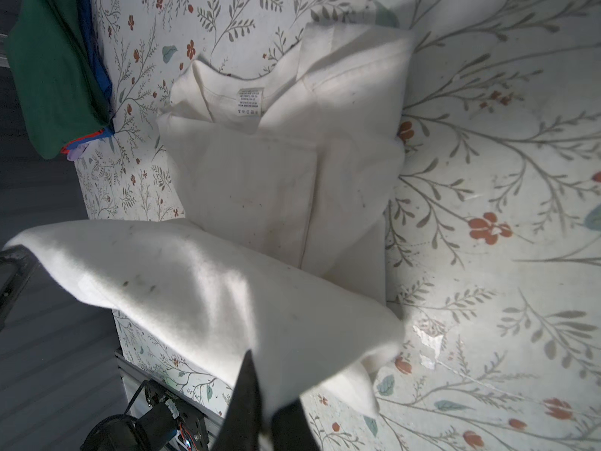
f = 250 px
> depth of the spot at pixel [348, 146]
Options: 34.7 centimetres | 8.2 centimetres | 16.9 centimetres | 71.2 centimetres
16.9 centimetres
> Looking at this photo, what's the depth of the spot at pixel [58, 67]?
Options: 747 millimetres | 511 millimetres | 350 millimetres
350 millimetres
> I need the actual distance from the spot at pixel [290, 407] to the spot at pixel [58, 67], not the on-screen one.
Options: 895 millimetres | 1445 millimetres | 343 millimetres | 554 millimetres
554 millimetres
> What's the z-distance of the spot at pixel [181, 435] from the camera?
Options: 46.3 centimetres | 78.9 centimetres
46.3 centimetres
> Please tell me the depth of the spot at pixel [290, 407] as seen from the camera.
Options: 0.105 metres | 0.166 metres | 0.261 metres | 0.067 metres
0.067 metres
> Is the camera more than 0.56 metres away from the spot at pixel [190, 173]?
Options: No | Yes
No
